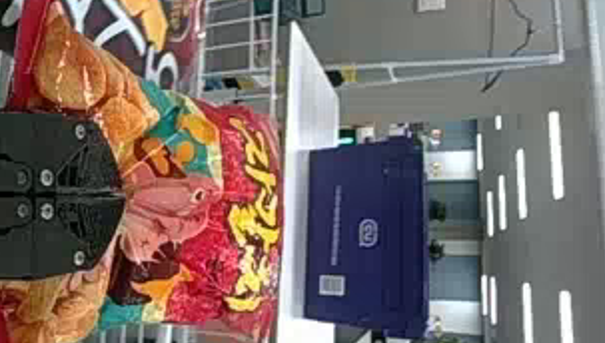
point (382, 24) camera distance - 87 in
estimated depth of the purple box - 47 in
